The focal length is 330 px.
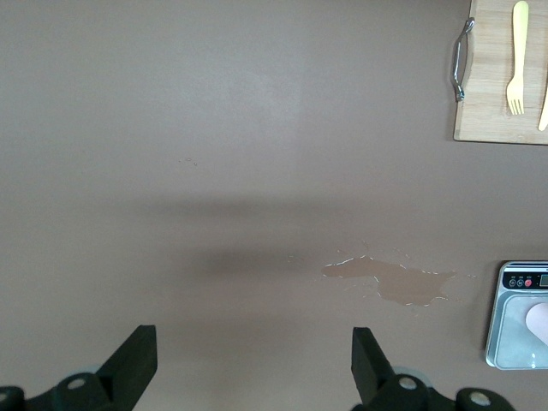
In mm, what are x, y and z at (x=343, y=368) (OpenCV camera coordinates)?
(122, 289, 598)

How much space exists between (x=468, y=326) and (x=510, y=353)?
0.08 m

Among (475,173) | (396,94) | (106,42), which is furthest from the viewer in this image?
(475,173)

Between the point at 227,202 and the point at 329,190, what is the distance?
0.532 feet

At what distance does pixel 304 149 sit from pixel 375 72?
0.515ft

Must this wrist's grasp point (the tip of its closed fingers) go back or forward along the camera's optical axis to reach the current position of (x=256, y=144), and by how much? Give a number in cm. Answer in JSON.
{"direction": "forward", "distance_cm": 34.1}

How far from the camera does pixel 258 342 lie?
1.880ft

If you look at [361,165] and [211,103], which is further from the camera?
[361,165]

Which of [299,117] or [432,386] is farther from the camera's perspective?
[432,386]

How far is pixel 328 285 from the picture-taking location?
56.2 cm

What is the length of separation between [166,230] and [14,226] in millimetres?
225

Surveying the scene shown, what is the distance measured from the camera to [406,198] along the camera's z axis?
543mm

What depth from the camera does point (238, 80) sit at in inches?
19.05

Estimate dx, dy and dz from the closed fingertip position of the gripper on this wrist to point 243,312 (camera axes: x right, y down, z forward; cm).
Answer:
(-4.5, 11.3, 39.5)

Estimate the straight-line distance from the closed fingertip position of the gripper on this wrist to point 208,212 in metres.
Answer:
0.37

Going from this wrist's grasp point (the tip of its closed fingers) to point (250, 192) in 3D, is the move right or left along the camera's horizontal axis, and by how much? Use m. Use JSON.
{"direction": "left", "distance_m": 0.031}

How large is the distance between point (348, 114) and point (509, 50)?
0.27m

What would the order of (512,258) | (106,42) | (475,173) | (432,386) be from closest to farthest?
(106,42) → (475,173) → (512,258) → (432,386)

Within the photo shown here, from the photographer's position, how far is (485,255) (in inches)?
22.71

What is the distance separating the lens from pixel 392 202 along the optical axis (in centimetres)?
54.3

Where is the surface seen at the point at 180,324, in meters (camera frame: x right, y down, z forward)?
(-0.161, 0.192, 0.553)

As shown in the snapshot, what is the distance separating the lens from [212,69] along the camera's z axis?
47.8 cm

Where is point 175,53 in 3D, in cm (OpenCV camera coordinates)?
(-14.5, -22.2, 47.0)

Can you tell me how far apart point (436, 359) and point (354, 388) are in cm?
16.2

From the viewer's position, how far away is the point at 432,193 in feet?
1.79

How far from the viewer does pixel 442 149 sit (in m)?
0.53

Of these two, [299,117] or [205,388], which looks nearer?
[299,117]
